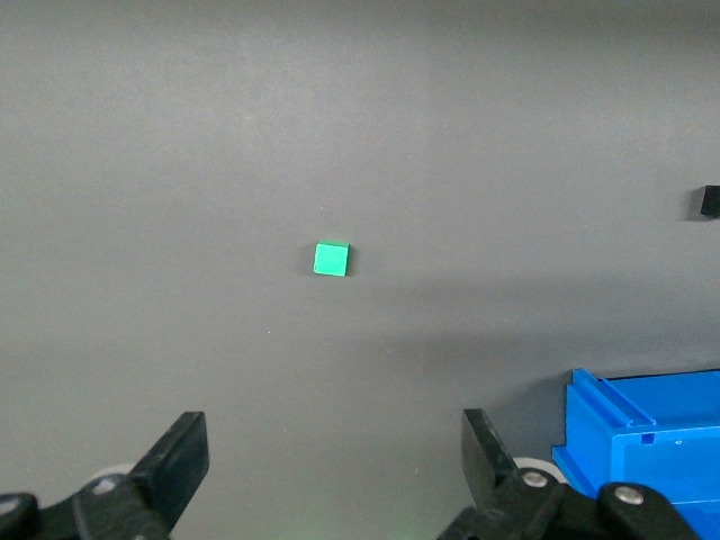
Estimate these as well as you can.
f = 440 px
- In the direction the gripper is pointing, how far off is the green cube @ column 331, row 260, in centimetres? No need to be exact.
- The green cube @ column 331, row 260: 36 centimetres.
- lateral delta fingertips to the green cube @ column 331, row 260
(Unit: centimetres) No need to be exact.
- My estimate is 3 centimetres left.
